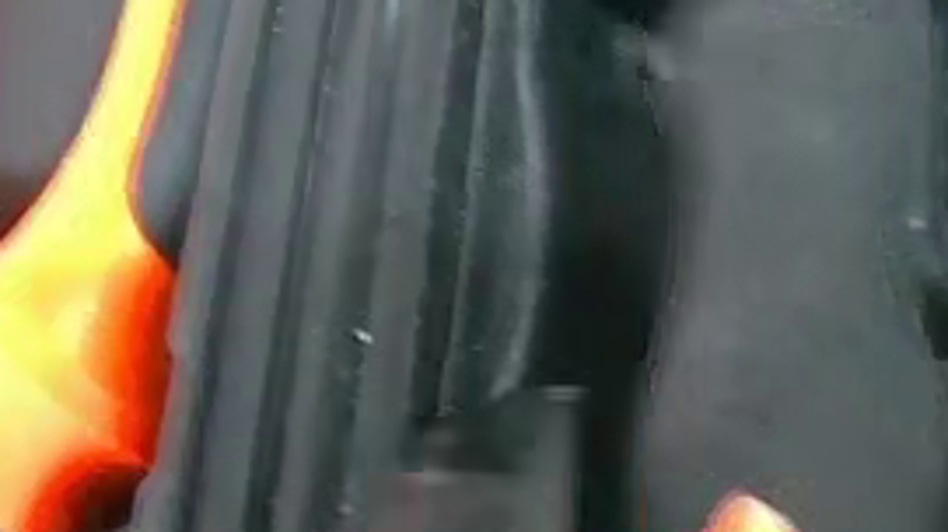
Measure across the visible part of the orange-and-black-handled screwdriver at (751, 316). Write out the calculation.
Actual size ≈ 1.6 cm
Opposite edges: (659, 321), (918, 309)
Apparent size = √((918 - 659)² + (321 - 309)²) = 259 px
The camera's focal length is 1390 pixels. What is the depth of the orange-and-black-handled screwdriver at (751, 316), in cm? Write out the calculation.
Depth = focal length · actual size / apparent size = 1390 · 1.6 / 259 = 8.6 cm
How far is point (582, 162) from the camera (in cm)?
11.0
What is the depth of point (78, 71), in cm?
12.7
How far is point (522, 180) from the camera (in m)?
0.108
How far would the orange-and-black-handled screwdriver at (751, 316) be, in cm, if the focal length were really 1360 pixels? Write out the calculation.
Depth = focal length · actual size / apparent size = 1360 · 1.6 / 259 = 8.4 cm
